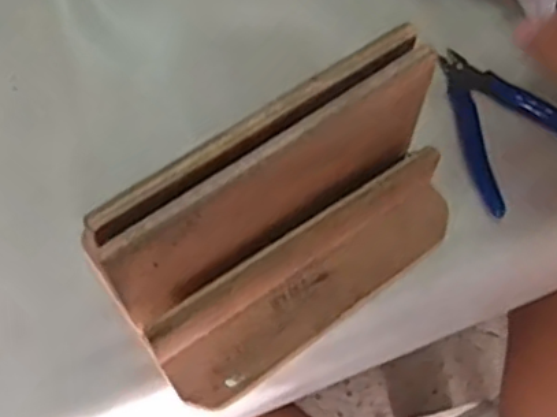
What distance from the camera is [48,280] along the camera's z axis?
461mm

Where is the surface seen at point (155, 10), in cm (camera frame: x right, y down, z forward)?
(-8.8, -14.2, 54.3)

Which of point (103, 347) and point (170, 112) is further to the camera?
point (170, 112)

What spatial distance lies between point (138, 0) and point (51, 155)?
0.429 ft

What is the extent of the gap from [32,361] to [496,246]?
28.8 centimetres

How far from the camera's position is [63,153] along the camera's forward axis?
1.646ft

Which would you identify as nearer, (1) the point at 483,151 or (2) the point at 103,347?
(2) the point at 103,347

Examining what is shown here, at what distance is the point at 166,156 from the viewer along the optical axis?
51.5 centimetres

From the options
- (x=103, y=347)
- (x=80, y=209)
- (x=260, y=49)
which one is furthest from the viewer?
(x=260, y=49)

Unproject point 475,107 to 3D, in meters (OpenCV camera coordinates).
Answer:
(0.130, -0.067, 0.508)

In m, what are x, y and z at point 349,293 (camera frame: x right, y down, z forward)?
(0.042, 0.050, 0.449)

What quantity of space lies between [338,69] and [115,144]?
0.621ft

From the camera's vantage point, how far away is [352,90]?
1.255ft

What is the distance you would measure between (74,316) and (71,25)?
0.688 feet

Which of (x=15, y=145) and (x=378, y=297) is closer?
(x=378, y=297)

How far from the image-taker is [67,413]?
42.5 cm

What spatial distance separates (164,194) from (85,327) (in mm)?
133

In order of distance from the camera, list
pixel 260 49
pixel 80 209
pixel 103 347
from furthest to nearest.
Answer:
pixel 260 49, pixel 80 209, pixel 103 347

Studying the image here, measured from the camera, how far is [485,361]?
1.252 m

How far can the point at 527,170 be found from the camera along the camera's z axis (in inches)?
19.31

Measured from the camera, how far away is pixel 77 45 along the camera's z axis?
527 millimetres

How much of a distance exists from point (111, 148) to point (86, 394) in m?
0.167

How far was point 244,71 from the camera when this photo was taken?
0.542 m
